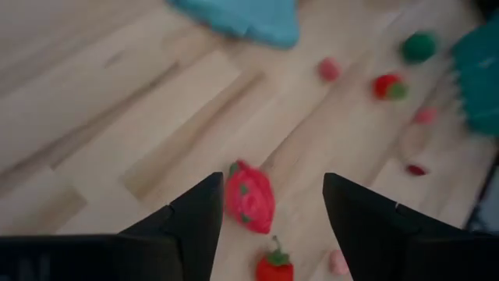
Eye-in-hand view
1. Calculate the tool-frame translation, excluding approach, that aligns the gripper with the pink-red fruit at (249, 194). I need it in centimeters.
1.2 cm to the left; 7.3 cm down
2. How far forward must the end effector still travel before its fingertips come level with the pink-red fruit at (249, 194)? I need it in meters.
About 0.113 m
